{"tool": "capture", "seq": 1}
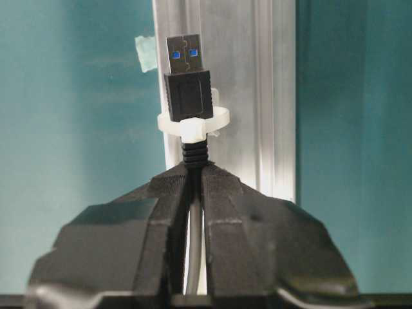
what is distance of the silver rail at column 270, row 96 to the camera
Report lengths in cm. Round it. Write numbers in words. eighteen centimetres
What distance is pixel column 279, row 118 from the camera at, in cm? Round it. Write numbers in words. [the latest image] nineteen centimetres
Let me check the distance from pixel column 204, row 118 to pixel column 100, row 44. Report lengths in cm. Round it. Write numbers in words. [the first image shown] eight centimetres
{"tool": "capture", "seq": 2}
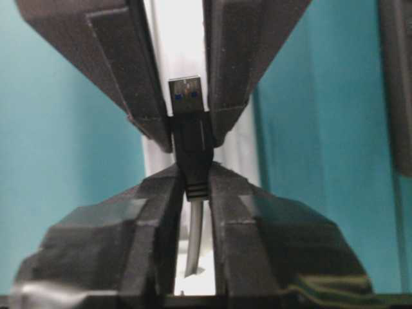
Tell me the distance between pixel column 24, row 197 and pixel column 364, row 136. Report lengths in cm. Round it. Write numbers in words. twenty-one centimetres
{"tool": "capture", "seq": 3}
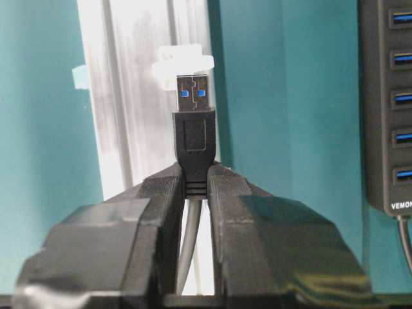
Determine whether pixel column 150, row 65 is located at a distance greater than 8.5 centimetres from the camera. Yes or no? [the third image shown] yes
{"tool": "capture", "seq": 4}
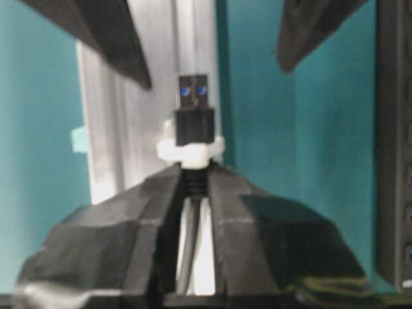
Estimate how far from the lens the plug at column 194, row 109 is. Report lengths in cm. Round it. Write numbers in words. fifteen centimetres
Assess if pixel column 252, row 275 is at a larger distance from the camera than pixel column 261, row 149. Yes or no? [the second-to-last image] no
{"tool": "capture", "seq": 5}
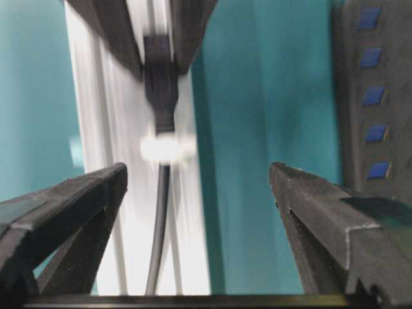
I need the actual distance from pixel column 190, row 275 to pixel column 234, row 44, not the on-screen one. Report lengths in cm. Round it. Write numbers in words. fourteen centimetres
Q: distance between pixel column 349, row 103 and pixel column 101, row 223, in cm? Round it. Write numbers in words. seventeen centimetres
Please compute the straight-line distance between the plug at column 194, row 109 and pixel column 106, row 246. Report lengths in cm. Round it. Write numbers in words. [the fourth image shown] nine centimetres
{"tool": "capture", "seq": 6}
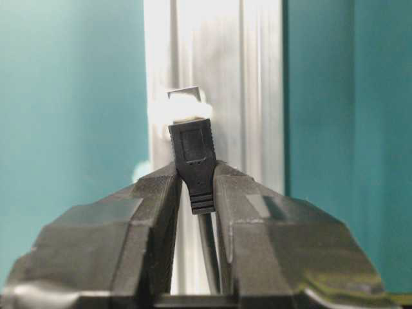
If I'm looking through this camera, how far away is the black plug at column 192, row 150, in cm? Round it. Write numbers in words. fifteen centimetres
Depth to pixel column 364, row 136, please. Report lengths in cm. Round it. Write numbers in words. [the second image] twenty-six centimetres
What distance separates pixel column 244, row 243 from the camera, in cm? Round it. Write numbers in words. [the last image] seven centimetres
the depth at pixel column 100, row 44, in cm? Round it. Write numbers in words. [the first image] twenty centimetres
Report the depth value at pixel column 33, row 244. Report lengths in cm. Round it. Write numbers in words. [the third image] twenty-four centimetres
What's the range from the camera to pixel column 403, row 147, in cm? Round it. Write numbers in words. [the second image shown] twenty-five centimetres
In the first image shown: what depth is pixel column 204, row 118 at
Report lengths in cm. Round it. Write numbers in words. sixteen centimetres
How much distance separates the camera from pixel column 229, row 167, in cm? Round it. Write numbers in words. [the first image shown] nineteen centimetres
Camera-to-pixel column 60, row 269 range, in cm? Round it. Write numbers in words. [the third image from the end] seven centimetres
